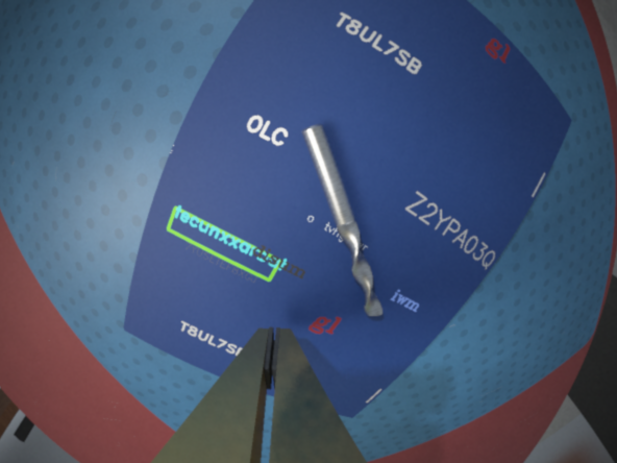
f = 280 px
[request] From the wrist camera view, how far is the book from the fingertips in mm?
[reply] 87
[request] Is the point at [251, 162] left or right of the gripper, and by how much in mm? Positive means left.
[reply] 6
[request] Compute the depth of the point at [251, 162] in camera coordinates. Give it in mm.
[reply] 96
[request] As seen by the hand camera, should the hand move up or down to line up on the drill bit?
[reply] up
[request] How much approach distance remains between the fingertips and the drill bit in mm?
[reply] 5
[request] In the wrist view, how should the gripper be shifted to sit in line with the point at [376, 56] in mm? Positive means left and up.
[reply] [-39, 110]
